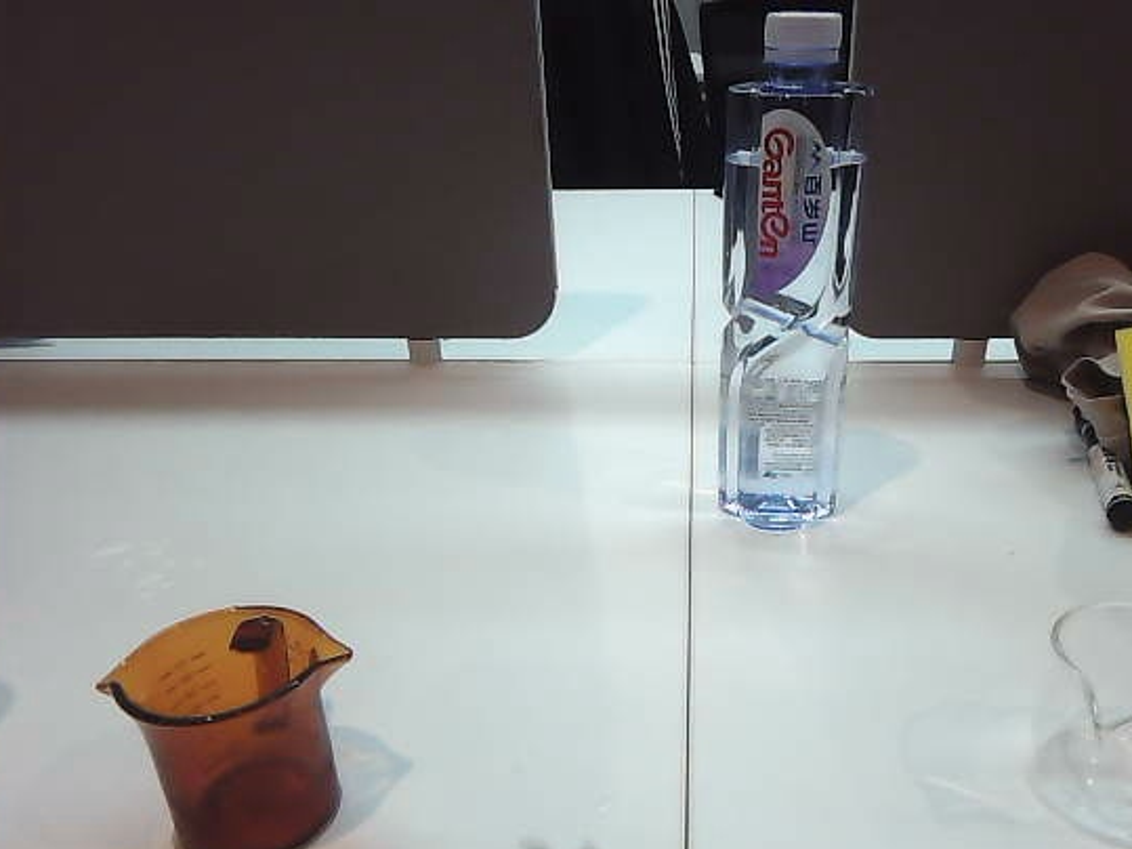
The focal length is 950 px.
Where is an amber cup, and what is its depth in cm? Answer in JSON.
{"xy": [234, 734], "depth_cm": 27.0}
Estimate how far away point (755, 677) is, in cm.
37.6
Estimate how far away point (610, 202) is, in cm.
128.7
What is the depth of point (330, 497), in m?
0.522
